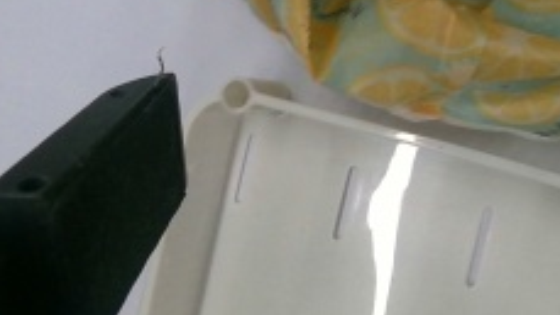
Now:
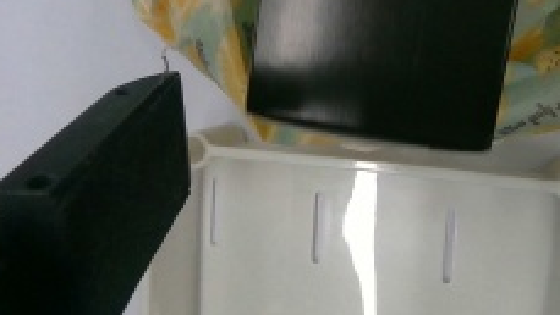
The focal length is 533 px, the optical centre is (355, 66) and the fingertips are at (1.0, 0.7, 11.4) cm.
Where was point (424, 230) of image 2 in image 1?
[456, 224]
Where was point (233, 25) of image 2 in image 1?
out of view
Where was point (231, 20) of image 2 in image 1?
out of view
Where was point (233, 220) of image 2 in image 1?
[261, 180]
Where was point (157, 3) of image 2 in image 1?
out of view
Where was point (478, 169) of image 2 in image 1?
[528, 162]
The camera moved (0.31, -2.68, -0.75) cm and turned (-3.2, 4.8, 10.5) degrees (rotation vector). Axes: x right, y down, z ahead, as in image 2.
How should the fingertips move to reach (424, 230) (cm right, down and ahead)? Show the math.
Match in image 1: (456, 224)
Lens distortion: small
With the camera's turn undone = (456, 224) rotated by (3.2, -4.8, -10.5) degrees = (433, 174)
Disparity in y = 174 − 230 = -56 px
Pixels from centre = 174 − 66 = 108 px
Depth = (focal length × move down − pixels from centre × move ahead) / disparity = (533 × (-2.68) − 108 × (-0.75)) / (-56) = (-1428.44 − (-81)) / (-56) = -1347.44 / (-56) = 24.1 cm
Right of the camera = (x − centre x) × depth / focal length = (424 − 355) × 24.1 / 533 = 3.1 cm
Down from the camera = (y − centre y) × depth / focal length = (230 − 66) × 24.1 / 533 = 7.4 cm
Offset = (right, down, depth) − fingertips = (3.1, 7.4, 24.1) − (1.0, 0.7, 11.4) = (2.1, 6.7, 12.7) cm
Between the fingers? no
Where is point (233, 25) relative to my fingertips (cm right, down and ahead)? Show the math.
Match in image 1: out of view, so can't triangulate
Estimated depth ≈ 18.4 cm
Right of the camera = (x − centre x) × depth / focal length = (233 − 355) × 18.4 / 533 = -4.2 cm
Down from the camera = (y − centre y) × depth / focal length = (25 − 66) × 18.4 / 533 = -1.4 cm
Offset = (right, down, depth) − fingertips = (-4.2, -1.4, 18.4) − (1.0, 0.7, 11.4) = (-5.2, -2.1, 7.0) cm
Between the fingers? no
